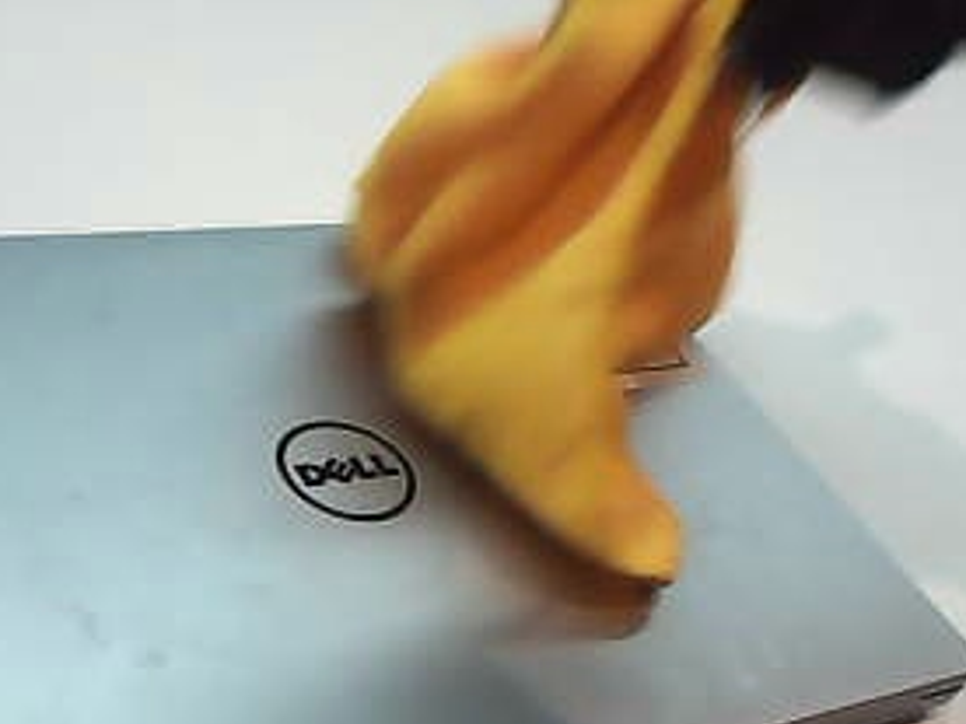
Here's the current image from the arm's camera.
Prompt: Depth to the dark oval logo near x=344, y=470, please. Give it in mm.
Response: 443

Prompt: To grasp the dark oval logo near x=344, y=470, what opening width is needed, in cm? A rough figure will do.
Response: 4

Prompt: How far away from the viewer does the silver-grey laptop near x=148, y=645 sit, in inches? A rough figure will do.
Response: 15

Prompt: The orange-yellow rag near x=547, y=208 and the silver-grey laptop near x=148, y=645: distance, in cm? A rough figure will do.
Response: 18

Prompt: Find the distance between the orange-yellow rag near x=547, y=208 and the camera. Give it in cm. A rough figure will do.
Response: 46

